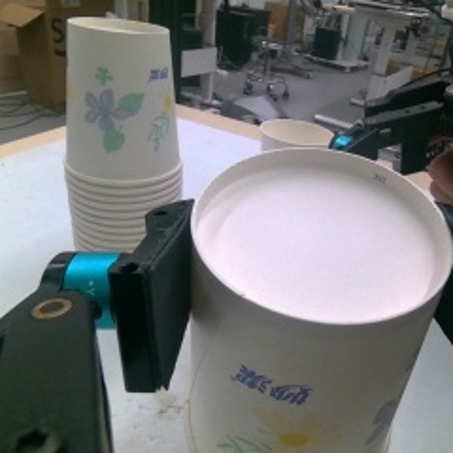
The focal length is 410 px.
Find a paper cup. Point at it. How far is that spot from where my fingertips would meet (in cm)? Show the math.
Where the fingertips would meet: pixel (306, 253), depth ≈ 11.4 cm
Paper cup: pixel (119, 87), depth ≈ 21.4 cm
Ahead = object depth - fingertip depth = 21.4 - 11.4 = 10.0 cm
Right of the fingertips ≈ -8.9 cm
Down from the fingertips ≈ -8.0 cm
Total distance = sqrt(ahead^2 + right^2 + down^2) = sqrt(10.0^2 + (-8.9)^2 + (-8.0)^2) = 15.6 cm
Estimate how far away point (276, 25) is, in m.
3.859
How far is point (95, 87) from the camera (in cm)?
21.3
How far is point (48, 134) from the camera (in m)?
0.529
